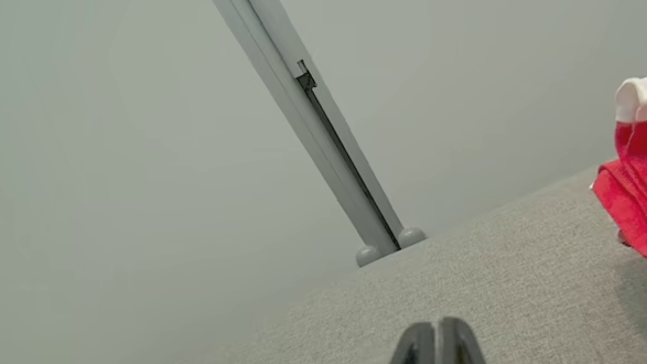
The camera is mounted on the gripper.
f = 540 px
How far away does the spot at (567, 200) sit from the point where this was shot? Tell me briefly.
36.9cm, roughly.
Tell which is farther away: the spot at (422, 286) or the spot at (516, 39). Tell me briefly.
The spot at (516, 39), it's more distant.
depth from camera for the spot at (582, 340)
Tell me briefly.
Estimated at 22.8cm.
depth from camera for the spot at (497, 194)
Tell me briefly.
Maybe 74.7cm.
Which is farther from the spot the photo was taken from, the spot at (120, 136) or the spot at (597, 335)? Tell me briefly.
the spot at (120, 136)
What is the distance between the spot at (422, 286) and the spot at (497, 194), measured point to point? Tell me briefly.
I'd say 42.9cm.
